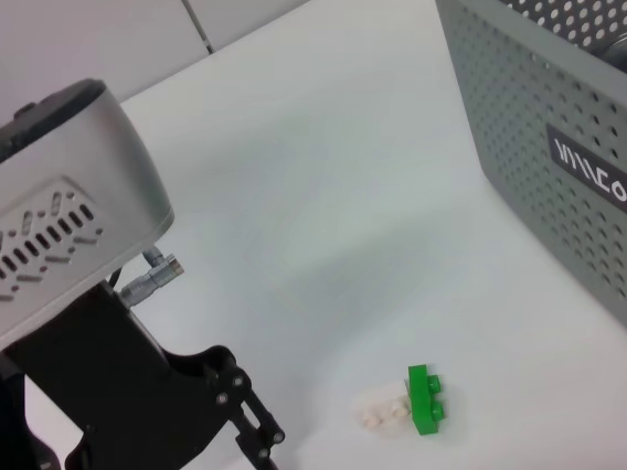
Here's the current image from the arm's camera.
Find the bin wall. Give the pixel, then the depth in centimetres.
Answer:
(574, 163), 29 cm
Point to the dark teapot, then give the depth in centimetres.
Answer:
The camera can't see the dark teapot from here.
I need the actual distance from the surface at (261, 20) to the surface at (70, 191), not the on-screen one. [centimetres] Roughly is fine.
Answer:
Just about 59 cm.
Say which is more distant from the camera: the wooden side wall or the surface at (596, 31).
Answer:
I can't tell, because I don't see any wooden side wall.
